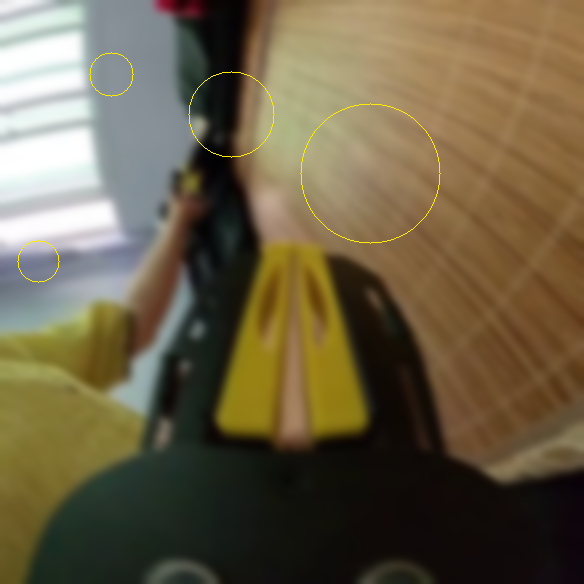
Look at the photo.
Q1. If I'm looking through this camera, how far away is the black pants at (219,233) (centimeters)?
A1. The black pants at (219,233) sits about 69.5 cm away.

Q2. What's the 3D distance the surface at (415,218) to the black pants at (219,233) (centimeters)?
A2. Around 56.1 cm.

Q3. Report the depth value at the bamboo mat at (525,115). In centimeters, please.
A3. The camera is 11.4 cm from the bamboo mat at (525,115).

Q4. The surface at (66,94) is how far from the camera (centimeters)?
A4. That's 129.2 cm.

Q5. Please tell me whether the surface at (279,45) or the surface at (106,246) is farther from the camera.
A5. The surface at (106,246), by depth.

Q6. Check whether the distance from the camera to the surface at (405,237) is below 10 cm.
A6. no

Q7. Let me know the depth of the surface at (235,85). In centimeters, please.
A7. That's 51.1 cm.

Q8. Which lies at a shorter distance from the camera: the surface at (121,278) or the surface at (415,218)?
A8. Closer: the surface at (415,218)

